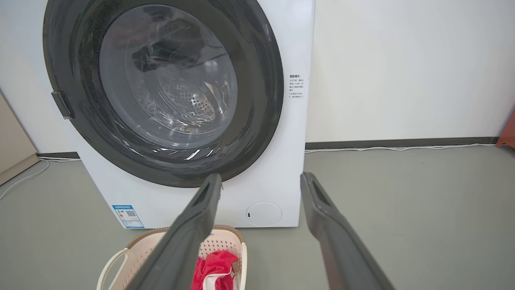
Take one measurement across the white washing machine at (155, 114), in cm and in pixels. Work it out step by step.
True span ≈ 55.9 cm
Opposite edges: (62, 114), (306, 114)
Span in pixels = 306 − 62 = 244 px
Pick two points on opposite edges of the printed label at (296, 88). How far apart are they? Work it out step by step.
True span ≈ 4.7 cm
Opposite edges: (296, 74), (296, 97)
Span in pixels = 97 − 74 = 23 px
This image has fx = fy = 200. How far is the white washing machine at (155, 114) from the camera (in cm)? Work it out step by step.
Depth = focal length × true span ÷ span in pixels = 200 × 55.9 ÷ 244 = 45.8 cm
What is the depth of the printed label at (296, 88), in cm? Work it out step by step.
Depth = focal length × true span ÷ span in pixels = 200 × 4.7 ÷ 23 = 40.9 cm
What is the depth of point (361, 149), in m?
1.142
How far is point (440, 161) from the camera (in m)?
0.963
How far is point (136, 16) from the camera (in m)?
0.384
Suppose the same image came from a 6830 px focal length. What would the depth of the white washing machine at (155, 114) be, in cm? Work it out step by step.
Depth = focal length × true span ÷ span in pixels = 6830 × 55.9 ÷ 244 = 1564.7 cm
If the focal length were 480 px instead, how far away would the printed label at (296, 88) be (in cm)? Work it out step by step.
Depth = focal length × true span ÷ span in pixels = 480 × 4.7 ÷ 23 = 98.1 cm
